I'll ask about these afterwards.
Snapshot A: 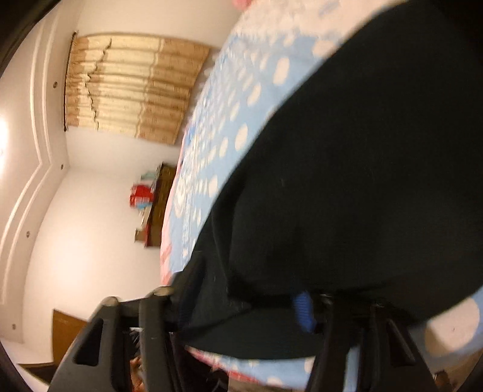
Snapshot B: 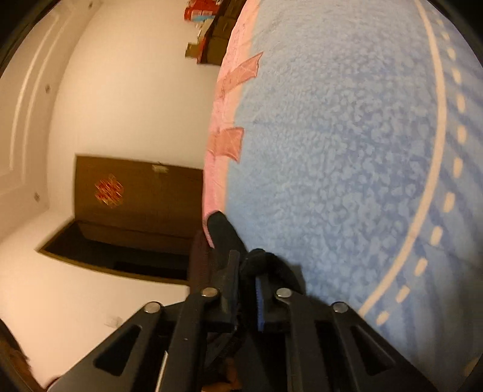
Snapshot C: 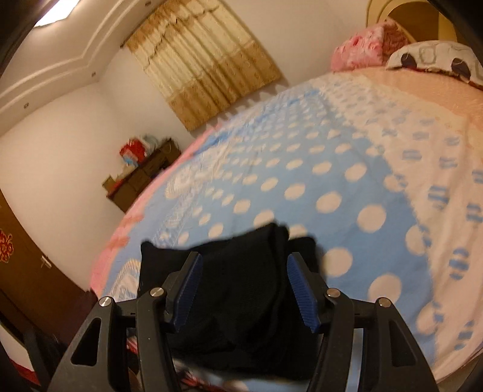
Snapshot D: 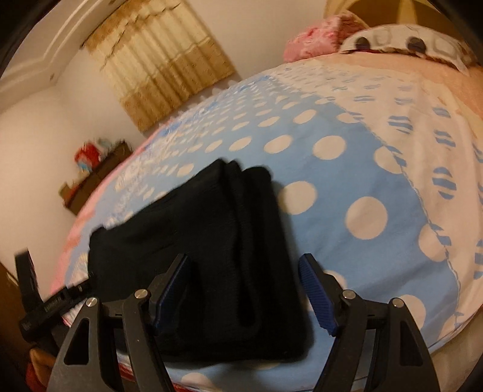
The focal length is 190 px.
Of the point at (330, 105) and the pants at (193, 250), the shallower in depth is the pants at (193, 250).
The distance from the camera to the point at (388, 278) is 7.3 centimetres.
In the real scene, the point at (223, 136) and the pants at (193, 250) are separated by 22.0 centimetres, point to point.
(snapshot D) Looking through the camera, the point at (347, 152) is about 13.4 centimetres away.
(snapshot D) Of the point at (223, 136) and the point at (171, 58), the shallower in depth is the point at (223, 136).
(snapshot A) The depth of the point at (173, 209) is 80.9 centimetres.
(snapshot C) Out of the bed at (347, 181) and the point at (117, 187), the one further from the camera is the point at (117, 187).
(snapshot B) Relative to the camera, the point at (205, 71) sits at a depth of 160.9 centimetres.
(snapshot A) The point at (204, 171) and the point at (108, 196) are 294.5 centimetres apart.
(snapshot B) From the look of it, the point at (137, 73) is 140.2 centimetres from the camera.
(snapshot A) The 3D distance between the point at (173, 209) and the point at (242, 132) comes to 66.9 centimetres.
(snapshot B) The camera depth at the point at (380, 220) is 6.6 centimetres.
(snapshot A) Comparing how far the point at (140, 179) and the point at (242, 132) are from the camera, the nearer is the point at (242, 132).
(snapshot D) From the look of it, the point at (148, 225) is 15.5 centimetres from the camera.
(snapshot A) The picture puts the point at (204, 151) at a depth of 47.5 centimetres.
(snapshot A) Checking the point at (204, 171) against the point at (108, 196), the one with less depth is the point at (204, 171).
